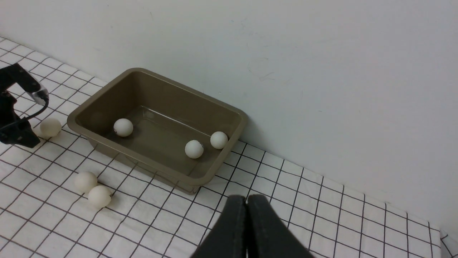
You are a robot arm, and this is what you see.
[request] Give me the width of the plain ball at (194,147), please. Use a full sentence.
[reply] From the image, the width of the plain ball at (194,147) is estimated at 3.8 centimetres.
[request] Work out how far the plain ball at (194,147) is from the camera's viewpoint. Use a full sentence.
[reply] The camera's distance to the plain ball at (194,147) comes out to 69.6 centimetres.
